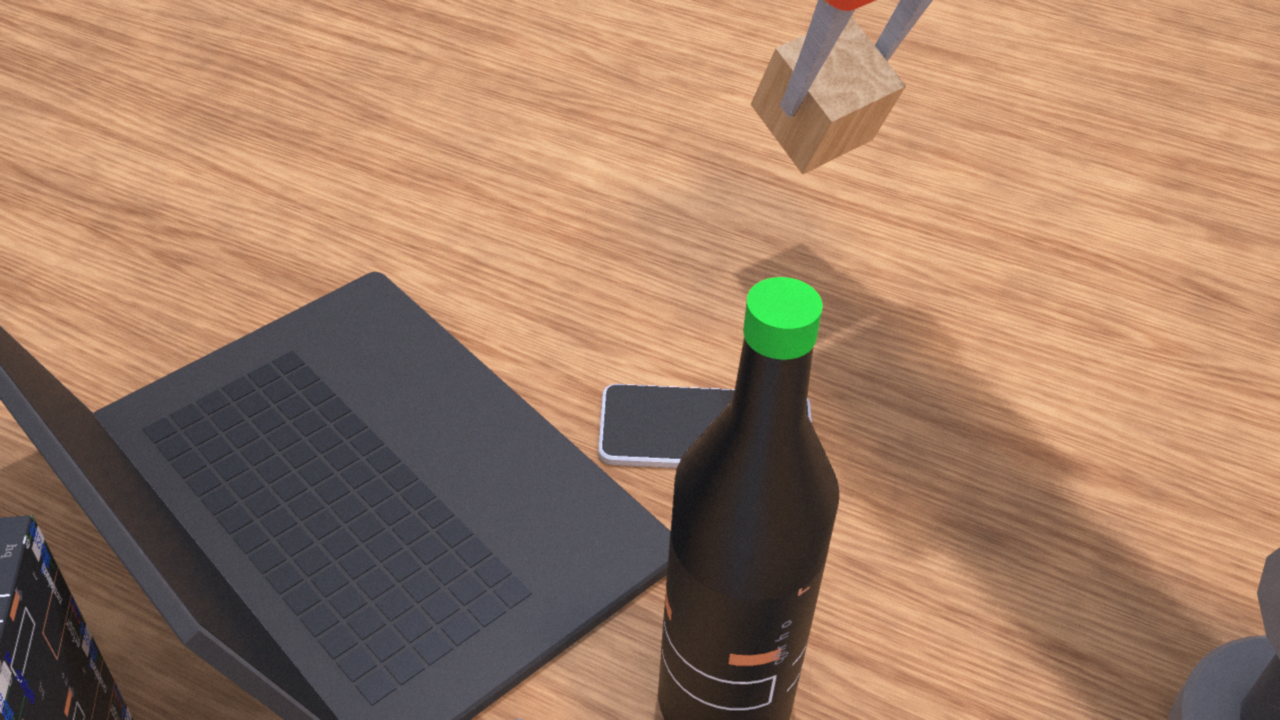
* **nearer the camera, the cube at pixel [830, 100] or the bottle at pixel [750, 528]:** the bottle
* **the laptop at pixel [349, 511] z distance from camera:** 0.791 metres
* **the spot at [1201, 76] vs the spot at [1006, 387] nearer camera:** the spot at [1006, 387]
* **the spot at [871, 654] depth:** 0.747 metres
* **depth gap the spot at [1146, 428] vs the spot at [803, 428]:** 0.326 metres
